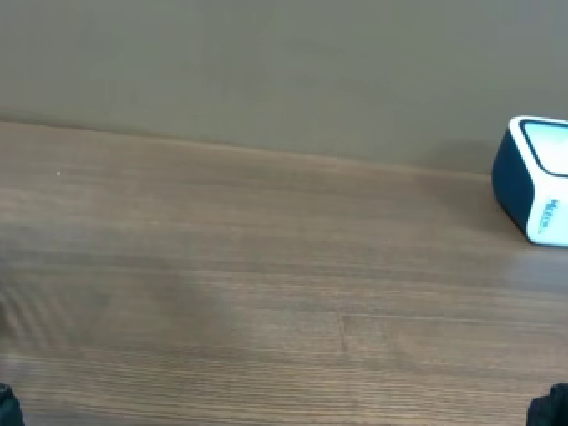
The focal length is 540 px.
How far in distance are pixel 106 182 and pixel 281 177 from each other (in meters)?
0.17

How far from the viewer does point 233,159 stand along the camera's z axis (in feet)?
1.94

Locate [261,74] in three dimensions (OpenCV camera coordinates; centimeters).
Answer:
(-2.4, -14.9, 58.6)

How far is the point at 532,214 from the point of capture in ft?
1.66

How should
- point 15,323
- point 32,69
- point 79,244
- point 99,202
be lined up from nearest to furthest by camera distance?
1. point 15,323
2. point 79,244
3. point 99,202
4. point 32,69

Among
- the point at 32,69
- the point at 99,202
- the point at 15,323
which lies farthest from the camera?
the point at 32,69

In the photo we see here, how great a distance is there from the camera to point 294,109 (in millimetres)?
607

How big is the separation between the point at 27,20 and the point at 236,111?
0.23 m

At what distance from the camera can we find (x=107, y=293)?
14.83 inches

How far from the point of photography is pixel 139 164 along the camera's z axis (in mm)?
551

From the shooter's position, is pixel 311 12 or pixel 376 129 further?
pixel 376 129

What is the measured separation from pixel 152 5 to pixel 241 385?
15.71 inches

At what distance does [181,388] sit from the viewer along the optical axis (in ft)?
1.03

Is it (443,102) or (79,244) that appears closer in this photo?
(79,244)

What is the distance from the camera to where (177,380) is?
318mm

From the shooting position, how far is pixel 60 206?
0.47m

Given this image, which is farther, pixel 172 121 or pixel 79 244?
pixel 172 121

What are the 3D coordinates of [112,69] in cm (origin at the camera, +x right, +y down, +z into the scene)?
(-18.3, -15.3, 57.9)

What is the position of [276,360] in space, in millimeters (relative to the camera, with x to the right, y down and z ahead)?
(-5, 94, 344)

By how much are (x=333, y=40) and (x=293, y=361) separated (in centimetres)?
35.9

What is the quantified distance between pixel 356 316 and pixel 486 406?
10.4cm

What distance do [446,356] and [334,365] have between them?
8.1 cm

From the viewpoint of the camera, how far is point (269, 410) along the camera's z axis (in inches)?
12.10
